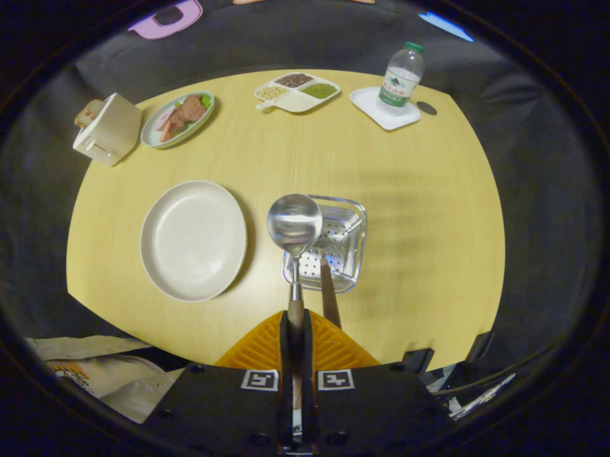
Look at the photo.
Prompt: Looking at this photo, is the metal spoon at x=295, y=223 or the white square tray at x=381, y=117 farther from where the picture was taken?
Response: The white square tray

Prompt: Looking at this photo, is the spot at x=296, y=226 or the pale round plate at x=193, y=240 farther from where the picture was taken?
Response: The pale round plate at x=193, y=240

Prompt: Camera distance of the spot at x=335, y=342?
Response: 9.5 centimeters

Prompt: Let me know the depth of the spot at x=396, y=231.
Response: 31.6 centimeters

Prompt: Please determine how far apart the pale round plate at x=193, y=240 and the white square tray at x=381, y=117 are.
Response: 44.8 centimeters

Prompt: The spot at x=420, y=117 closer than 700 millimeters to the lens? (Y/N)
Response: Y

